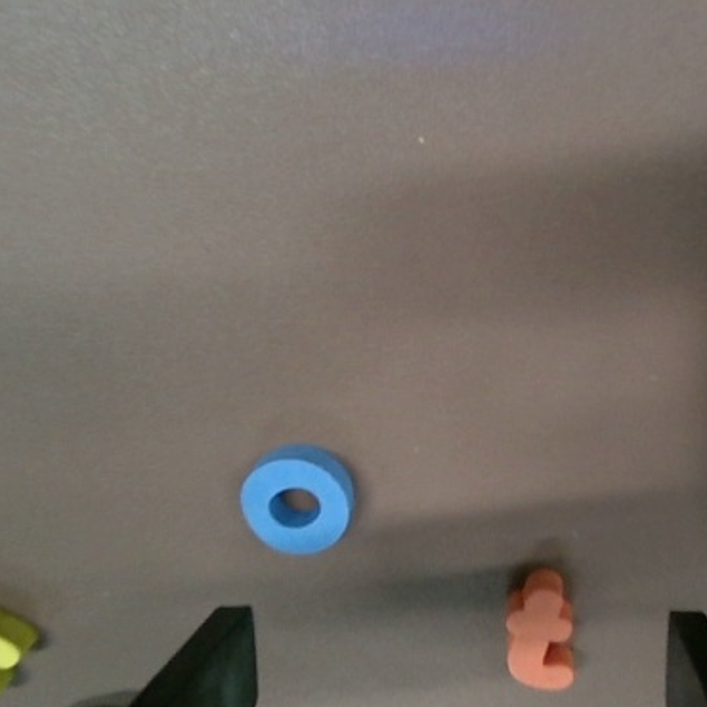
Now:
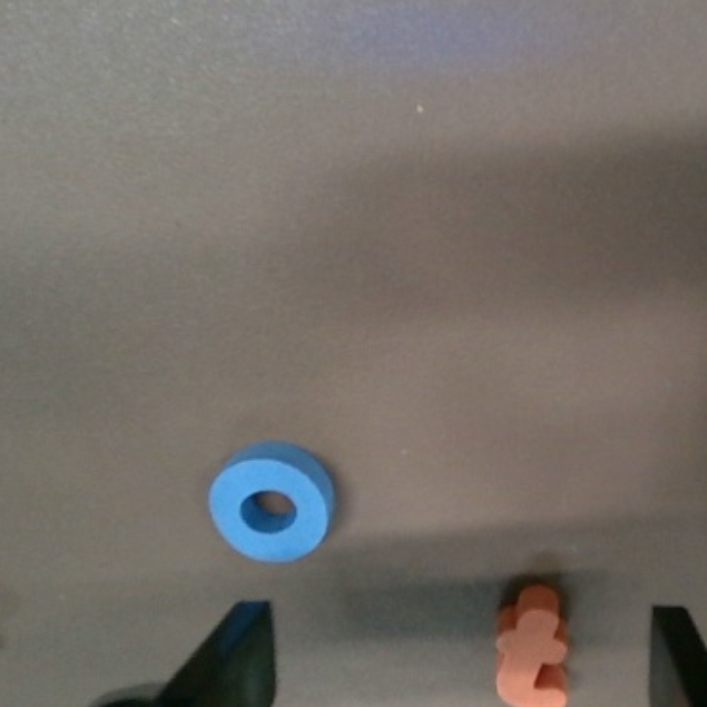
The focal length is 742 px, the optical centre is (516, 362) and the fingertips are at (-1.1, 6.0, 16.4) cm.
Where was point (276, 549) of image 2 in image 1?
[302, 542]
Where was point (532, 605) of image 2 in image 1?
[537, 587]
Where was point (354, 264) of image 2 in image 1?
[366, 280]
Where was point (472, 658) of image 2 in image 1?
[485, 639]
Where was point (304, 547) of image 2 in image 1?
[328, 539]
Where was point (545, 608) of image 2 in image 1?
[550, 589]
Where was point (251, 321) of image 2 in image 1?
[275, 335]
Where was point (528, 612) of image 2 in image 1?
[534, 594]
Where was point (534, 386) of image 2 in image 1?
[533, 385]
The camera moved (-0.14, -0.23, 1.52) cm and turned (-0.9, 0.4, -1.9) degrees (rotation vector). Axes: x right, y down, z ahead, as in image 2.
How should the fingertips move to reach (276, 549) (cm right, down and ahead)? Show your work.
In image 1: (302, 542)
Lens distortion: small
With the camera's turn undone = (302, 542) rotated by (0.9, -0.4, 1.9) degrees = (292, 523)
Disparity in y = 523 - 549 = -26 px
Pixels from centre = 523 - 362 = 161 px
Depth = (focal length * move down - pixels from centre * move ahead) / disparity = (742 * (-0.23) - 161 * 1.52) / (-26) = (-170.66 - 244.72) / (-26) = -415.38 / (-26) = 16.0 cm
Right of the camera = (x - centre x) * depth / focal length = (276 - 516) * 16.0 / 742 = -5.2 cm
Down from the camera = (y - centre y) * depth / focal length = (549 - 362) * 16.0 / 742 = 4.0 cm
From the fingertips = (right, down, depth) - fingertips = (-5.2, 4.0, 16.0) - (-1.1, 6.0, 16.4) = (-4.1, -2.0, -0.4) cm
Between the fingers? no
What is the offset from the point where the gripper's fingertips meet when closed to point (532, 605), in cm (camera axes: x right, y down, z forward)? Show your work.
In image 1: (537, 587)
Lens distortion: small
With the camera's turn undone = (537, 587) rotated by (0.9, -0.4, 1.9) degrees = (524, 575)
Disparity in y = 575 - 605 = -30 px
Pixels from centre = 575 - 362 = 213 px
Depth = (focal length * move down - pixels from centre * move ahead) / disparity = (742 * (-0.23) - 213 * 1.52) / (-30) = (-170.66 - 323.76) / (-30) = -494.42 / (-30) = 16.5 cm
Right of the camera = (x - centre x) * depth / focal length = (532 - 516) * 16.5 / 742 = 0.4 cm
Down from the camera = (y - centre y) * depth / focal length = (605 - 362) * 16.5 / 742 = 5.4 cm
From the fingertips = (right, down, depth) - fingertips = (0.4, 5.4, 16.5) - (-1.1, 6.0, 16.4) = (1.5, -0.6, 0.1) cm
Between the fingers? yes
